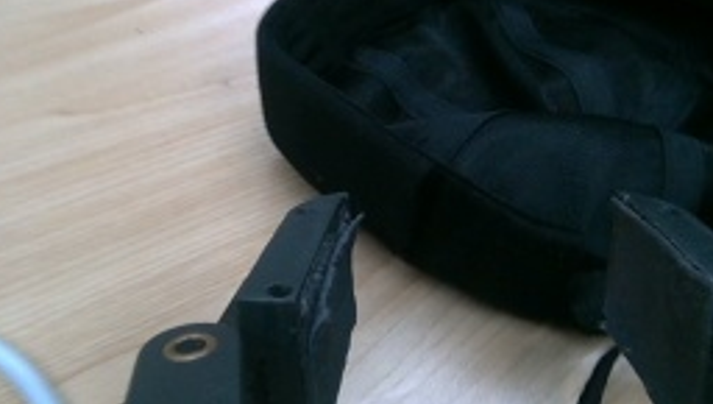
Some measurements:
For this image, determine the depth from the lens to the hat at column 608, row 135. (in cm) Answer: 18.6 cm.
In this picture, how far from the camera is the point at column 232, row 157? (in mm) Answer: 213 mm.
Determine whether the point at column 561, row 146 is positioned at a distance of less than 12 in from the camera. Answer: Yep.
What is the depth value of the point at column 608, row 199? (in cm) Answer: 17.8 cm.
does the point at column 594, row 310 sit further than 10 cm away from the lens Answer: Yep.
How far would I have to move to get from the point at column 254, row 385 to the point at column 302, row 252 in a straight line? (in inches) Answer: 0.7 in.
